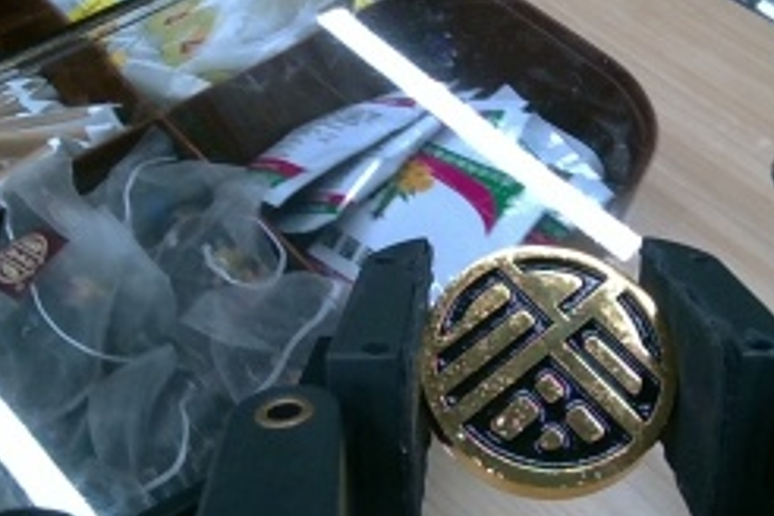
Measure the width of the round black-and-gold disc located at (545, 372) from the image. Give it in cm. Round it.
3
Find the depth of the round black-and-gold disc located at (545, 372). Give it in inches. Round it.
3
